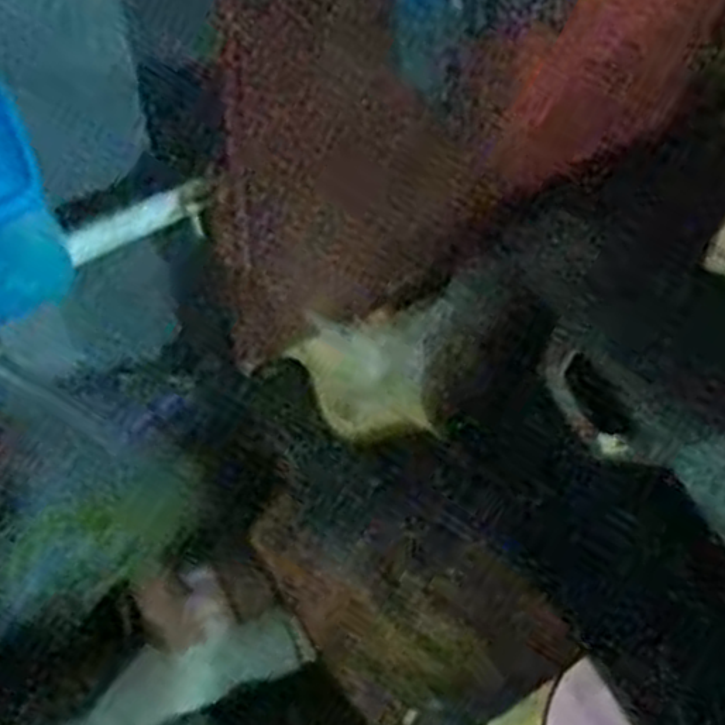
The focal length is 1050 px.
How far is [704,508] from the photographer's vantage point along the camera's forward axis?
2.730ft

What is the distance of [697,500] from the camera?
0.83 metres

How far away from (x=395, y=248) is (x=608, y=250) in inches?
7.06

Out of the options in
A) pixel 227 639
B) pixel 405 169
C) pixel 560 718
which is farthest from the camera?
pixel 227 639

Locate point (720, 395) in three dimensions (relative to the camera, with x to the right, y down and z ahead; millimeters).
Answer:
(288, 27, 848)

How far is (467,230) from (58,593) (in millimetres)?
545

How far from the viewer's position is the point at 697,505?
0.83m

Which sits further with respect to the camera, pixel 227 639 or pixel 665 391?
pixel 227 639

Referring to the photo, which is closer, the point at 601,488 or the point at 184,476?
the point at 601,488

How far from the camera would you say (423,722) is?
0.79m

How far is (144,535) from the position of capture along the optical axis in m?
1.09

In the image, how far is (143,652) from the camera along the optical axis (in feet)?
4.03

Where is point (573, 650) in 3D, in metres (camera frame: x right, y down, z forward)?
(0.164, 0.224, 0.810)

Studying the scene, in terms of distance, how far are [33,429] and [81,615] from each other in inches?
11.21

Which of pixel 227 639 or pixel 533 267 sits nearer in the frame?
pixel 533 267

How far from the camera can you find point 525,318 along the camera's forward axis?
865mm

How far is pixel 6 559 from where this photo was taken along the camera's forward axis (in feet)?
3.19

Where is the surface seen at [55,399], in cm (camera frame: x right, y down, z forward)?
(-27.2, 3.3, 93.4)

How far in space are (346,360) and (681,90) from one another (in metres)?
0.34

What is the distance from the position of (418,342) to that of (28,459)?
36.5 cm

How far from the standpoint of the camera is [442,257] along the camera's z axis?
0.89 metres

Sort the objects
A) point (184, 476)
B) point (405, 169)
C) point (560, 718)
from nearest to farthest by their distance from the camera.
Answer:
1. point (560, 718)
2. point (405, 169)
3. point (184, 476)

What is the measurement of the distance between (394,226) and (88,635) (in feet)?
2.04
